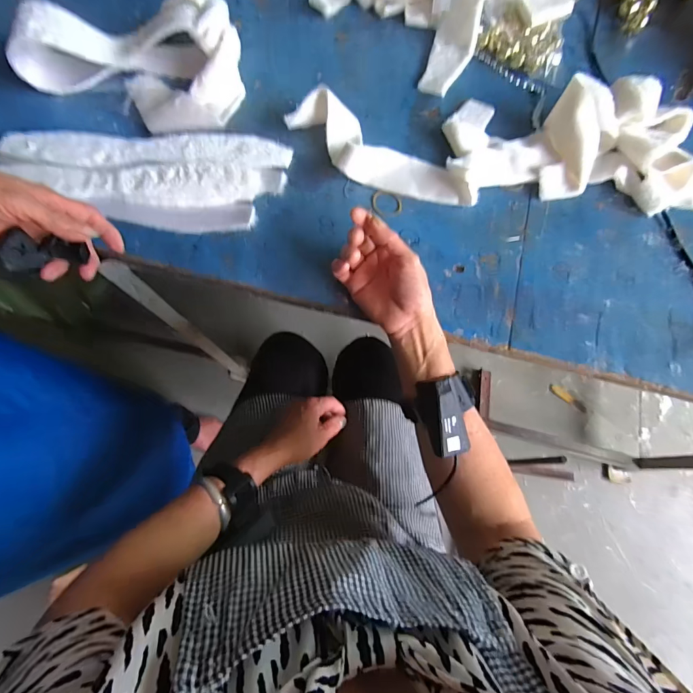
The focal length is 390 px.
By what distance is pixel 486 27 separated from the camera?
1.722 feet

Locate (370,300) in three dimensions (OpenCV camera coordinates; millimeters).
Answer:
(24, -47, 396)

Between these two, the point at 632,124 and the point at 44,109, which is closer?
the point at 632,124

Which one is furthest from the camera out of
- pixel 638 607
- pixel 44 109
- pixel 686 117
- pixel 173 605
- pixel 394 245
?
pixel 638 607

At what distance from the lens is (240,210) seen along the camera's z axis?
456 mm

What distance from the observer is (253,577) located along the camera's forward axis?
255 millimetres

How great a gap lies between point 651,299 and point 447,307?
0.220 metres

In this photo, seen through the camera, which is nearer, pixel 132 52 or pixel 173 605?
pixel 173 605

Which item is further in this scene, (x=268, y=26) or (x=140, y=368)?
(x=140, y=368)

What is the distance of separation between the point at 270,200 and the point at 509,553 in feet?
1.420

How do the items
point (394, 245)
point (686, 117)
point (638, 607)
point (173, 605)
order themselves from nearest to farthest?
1. point (173, 605)
2. point (394, 245)
3. point (686, 117)
4. point (638, 607)

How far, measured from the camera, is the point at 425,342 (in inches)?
15.17

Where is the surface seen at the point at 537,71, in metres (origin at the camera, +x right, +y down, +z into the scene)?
(0.254, -0.367, 0.517)

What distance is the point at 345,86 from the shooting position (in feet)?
1.726

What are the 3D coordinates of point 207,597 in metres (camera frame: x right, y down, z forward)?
(-0.085, 0.153, 0.238)

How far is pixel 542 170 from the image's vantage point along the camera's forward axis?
460 millimetres

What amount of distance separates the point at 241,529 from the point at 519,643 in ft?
0.907

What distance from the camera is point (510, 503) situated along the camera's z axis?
35.9 centimetres

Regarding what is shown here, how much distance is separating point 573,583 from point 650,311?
0.977 ft

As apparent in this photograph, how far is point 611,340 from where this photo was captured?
41.3cm

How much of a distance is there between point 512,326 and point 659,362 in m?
0.150

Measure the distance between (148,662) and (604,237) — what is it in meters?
0.550

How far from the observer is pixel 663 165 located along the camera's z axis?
450 mm
